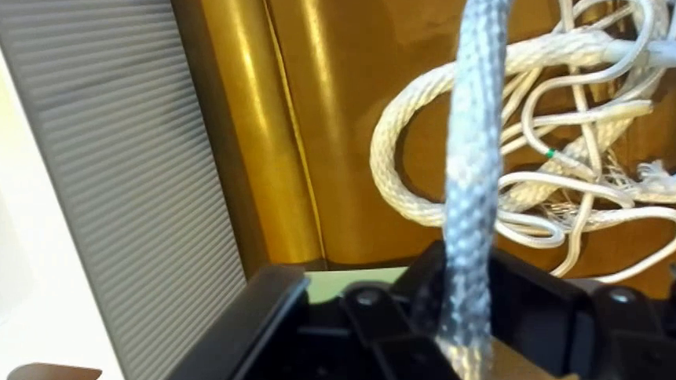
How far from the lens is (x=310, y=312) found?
0.13 metres

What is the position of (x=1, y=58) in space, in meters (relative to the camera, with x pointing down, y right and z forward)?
(-0.065, -0.166, 0.295)

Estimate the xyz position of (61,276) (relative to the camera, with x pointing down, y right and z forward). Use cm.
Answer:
(8.8, -27.8, 58.8)

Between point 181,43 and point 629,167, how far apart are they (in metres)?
0.33

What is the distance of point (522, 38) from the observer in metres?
0.36

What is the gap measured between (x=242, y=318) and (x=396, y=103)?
29.3cm

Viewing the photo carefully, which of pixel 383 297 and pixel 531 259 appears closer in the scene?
pixel 383 297

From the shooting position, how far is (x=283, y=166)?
1.462 ft

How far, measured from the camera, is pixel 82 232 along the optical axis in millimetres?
330

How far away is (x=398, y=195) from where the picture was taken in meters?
0.41

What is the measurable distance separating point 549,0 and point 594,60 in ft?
0.15

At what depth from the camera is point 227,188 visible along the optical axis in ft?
1.55

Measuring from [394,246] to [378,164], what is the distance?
70 mm

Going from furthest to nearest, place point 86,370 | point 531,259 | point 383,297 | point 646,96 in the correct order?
1. point 86,370
2. point 531,259
3. point 646,96
4. point 383,297

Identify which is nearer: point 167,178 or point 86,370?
point 167,178

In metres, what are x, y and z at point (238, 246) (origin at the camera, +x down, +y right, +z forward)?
(0.047, -0.084, 0.486)

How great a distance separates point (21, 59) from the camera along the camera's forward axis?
0.30 m

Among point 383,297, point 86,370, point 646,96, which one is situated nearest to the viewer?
point 383,297

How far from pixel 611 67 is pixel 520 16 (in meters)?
0.06

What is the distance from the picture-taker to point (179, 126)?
41.0 centimetres

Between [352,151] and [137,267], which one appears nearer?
[137,267]

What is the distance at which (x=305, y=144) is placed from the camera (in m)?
0.44

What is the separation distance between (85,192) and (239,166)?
142mm
